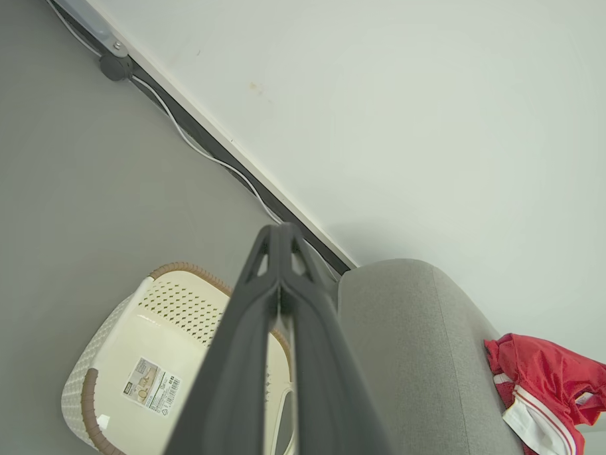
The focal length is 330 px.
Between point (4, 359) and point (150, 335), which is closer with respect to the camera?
point (4, 359)

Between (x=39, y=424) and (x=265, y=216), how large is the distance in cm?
61.5

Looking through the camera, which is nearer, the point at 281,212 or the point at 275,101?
the point at 275,101

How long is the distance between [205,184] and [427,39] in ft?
1.699

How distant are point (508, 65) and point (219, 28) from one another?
506mm

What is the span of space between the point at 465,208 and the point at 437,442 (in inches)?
19.45

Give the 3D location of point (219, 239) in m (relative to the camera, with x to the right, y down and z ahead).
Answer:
(-0.184, 0.026, 0.706)

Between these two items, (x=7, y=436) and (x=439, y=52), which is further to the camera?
(x=439, y=52)

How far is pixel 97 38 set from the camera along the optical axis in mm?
542

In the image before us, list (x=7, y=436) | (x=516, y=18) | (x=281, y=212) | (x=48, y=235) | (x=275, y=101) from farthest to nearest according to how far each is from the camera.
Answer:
(x=281, y=212) → (x=275, y=101) → (x=516, y=18) → (x=48, y=235) → (x=7, y=436)

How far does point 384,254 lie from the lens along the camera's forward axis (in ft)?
3.115

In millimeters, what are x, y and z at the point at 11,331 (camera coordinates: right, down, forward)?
(-340, 123, 341)

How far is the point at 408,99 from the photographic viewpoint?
2.080 ft

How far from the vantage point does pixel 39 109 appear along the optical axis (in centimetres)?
43.8

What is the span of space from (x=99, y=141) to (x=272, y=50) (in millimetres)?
349

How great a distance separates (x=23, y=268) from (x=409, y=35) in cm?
67.2

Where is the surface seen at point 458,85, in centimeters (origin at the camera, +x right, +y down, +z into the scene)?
(28.1, -25.8, 60.6)

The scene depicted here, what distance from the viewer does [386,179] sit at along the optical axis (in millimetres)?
775

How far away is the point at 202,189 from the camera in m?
0.725

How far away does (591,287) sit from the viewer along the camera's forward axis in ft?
2.867

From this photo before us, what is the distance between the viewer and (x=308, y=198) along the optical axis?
844mm

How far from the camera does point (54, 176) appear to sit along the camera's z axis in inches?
17.15

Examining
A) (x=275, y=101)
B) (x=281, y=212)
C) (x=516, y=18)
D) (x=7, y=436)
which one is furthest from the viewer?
(x=281, y=212)
